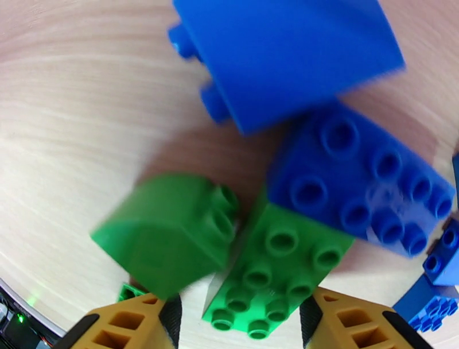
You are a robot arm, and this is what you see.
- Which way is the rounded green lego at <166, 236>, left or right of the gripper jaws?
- left
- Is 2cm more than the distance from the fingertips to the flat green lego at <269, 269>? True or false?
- false
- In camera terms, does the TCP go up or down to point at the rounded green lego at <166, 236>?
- up
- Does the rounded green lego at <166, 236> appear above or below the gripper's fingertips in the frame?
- above
